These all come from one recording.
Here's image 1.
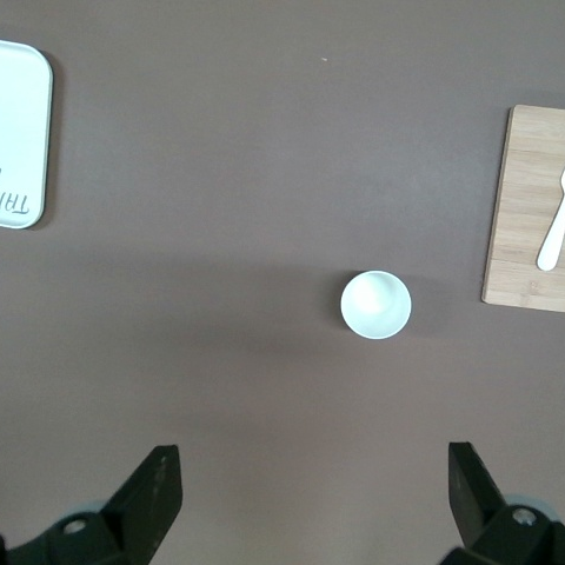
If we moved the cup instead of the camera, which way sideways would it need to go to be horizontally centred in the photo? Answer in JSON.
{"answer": "left"}

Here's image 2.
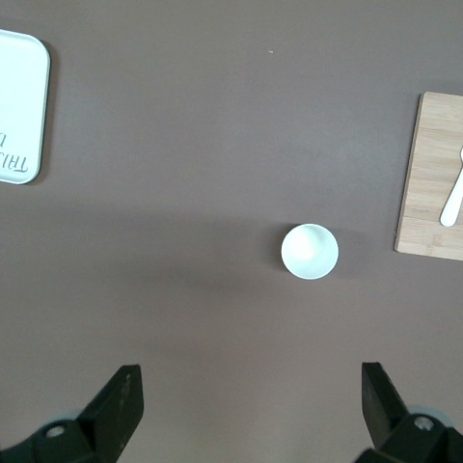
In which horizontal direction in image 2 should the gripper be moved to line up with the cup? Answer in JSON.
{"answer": "right"}

